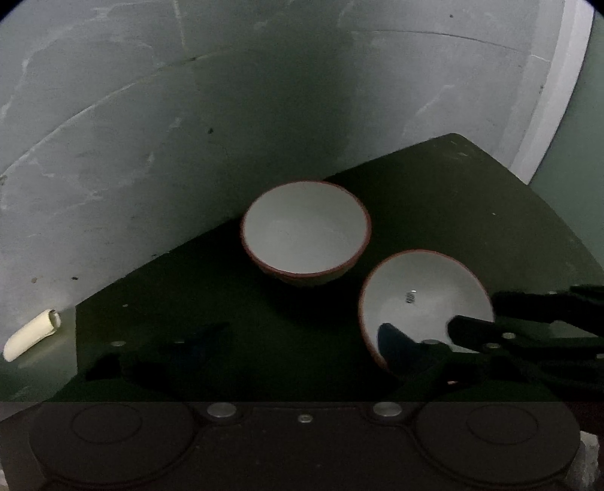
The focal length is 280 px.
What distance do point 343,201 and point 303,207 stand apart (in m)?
0.029

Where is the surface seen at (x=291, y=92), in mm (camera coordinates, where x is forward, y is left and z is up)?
(190, 10, 129)

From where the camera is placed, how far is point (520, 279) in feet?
0.629

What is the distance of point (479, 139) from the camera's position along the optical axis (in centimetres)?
40.5

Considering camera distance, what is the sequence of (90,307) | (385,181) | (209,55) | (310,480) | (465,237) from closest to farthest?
(310,480) → (209,55) → (90,307) → (465,237) → (385,181)

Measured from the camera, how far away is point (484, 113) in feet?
1.155

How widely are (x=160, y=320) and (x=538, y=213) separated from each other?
391mm

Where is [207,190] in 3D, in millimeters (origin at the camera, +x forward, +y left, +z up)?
(217, 79, 57)

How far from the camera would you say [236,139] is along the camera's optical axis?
19.8 centimetres

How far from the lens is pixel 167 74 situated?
0.436 ft

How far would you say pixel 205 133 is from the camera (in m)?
0.181

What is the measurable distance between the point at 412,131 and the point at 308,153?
0.146 meters

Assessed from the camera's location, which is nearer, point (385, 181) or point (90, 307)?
point (90, 307)

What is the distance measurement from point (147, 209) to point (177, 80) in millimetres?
102

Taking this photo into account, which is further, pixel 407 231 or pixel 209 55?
pixel 407 231

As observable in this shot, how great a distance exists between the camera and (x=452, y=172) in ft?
0.900

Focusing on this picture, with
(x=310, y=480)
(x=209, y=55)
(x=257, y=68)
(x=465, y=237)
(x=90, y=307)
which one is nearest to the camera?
(x=310, y=480)

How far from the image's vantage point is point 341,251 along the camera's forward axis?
0.175 metres

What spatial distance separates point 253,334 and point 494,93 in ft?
1.633

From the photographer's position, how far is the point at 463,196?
250 millimetres

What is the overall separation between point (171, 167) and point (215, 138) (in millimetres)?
39

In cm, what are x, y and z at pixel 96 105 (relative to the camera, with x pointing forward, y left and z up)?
(11.8, 12.8, 9.5)
